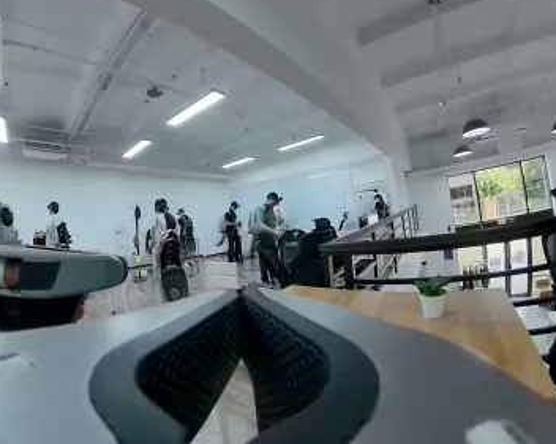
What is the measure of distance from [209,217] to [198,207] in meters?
0.441

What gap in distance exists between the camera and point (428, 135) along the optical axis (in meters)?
6.385

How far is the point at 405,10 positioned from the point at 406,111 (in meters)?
3.094

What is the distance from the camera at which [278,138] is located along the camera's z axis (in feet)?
21.001

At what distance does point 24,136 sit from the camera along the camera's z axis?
315.8 cm

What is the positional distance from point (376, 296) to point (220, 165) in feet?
21.134

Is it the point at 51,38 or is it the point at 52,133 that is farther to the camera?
the point at 52,133

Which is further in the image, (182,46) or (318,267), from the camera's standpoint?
(182,46)

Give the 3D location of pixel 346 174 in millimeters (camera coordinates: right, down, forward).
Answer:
(1783, -1176, 5993)

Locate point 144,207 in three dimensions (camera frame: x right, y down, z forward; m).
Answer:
(-3.585, -0.289, 5.833)

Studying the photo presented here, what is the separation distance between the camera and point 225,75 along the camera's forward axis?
3387 millimetres

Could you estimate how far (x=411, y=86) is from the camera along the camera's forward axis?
4.248m

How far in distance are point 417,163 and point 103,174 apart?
8.865 meters

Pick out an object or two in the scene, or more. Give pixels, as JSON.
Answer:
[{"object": "table", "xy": [463, 326]}]

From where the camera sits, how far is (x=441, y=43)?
2986mm

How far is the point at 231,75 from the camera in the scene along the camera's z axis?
11.214 feet

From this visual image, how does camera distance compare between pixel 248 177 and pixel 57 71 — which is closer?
pixel 57 71

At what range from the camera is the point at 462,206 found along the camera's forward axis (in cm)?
615.8
